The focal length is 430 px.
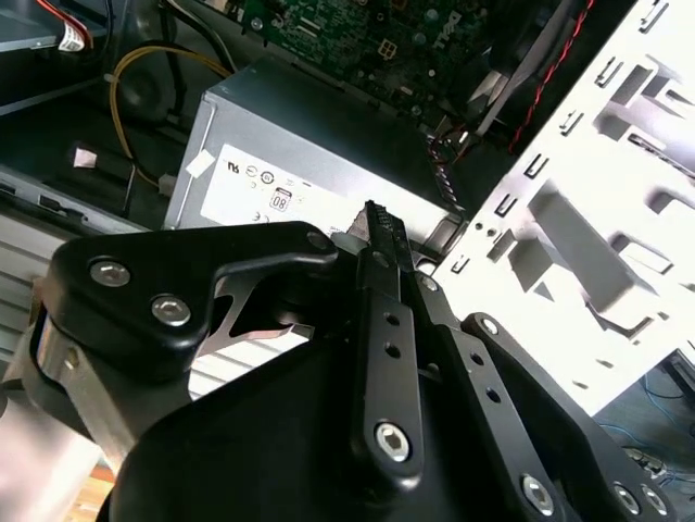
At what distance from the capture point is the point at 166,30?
31.4 centimetres

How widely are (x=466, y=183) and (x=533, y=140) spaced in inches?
2.91

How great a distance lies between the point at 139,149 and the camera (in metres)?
0.327

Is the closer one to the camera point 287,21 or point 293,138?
point 293,138

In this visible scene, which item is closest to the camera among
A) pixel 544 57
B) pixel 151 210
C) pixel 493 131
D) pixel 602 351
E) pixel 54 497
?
pixel 544 57

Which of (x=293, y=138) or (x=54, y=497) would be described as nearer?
(x=293, y=138)

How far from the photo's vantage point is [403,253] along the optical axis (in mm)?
141

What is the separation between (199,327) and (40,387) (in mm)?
39

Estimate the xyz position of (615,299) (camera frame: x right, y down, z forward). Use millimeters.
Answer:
(164, 26, 260)

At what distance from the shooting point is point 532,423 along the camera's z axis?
0.097 m

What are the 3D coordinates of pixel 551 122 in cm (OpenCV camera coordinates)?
(8.6, -5.7, 18.0)

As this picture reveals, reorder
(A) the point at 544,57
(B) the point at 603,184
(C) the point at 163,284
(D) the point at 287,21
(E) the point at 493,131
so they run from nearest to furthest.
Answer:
(C) the point at 163,284, (A) the point at 544,57, (E) the point at 493,131, (D) the point at 287,21, (B) the point at 603,184

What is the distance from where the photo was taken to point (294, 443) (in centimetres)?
6.7

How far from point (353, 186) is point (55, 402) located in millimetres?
157

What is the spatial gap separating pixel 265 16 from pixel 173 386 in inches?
11.68

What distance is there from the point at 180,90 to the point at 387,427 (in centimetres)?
34.1

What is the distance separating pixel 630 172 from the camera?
0.358 m

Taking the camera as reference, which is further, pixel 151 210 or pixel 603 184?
pixel 603 184

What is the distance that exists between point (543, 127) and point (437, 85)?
0.512ft

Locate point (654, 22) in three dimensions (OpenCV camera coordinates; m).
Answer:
(0.115, -0.088, 0.159)

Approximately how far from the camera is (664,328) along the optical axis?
0.454m

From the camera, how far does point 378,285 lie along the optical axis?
110mm

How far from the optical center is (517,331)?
0.461 m
